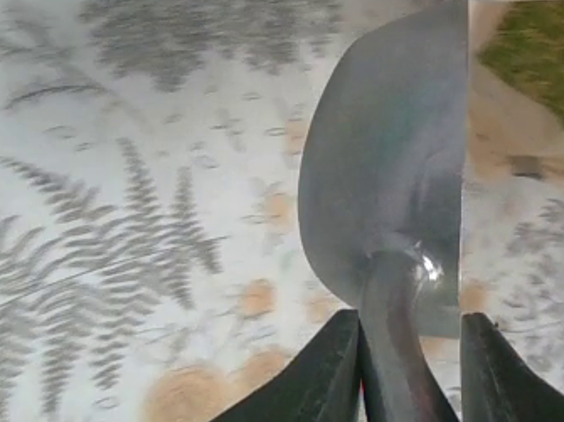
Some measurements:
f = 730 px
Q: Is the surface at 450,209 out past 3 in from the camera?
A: Yes.
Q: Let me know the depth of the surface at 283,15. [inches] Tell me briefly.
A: From where the picture was taken, the surface at 283,15 is about 12.9 in away.
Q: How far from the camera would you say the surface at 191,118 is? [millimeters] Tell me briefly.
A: The surface at 191,118 appears at a camera distance of 312 mm.
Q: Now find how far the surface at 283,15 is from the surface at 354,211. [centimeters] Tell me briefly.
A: distance from the surface at 354,211 to the surface at 283,15 is roughly 18.9 cm
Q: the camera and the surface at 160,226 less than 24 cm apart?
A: No.
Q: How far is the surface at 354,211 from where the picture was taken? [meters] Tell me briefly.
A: Measured from the camera, the surface at 354,211 is 0.161 m away.
